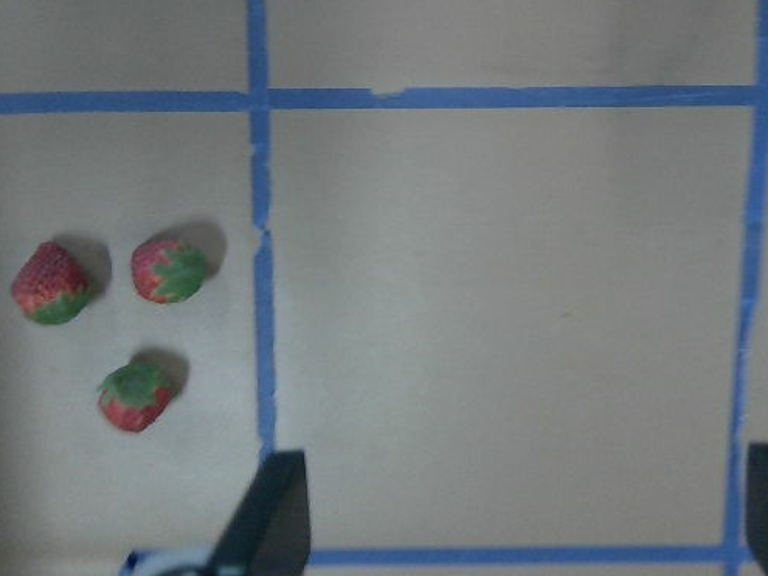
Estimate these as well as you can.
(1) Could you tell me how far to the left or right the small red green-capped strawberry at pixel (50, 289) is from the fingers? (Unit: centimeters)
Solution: left by 20.7 centimeters
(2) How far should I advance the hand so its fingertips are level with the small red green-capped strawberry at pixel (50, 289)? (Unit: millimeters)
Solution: 171 millimeters
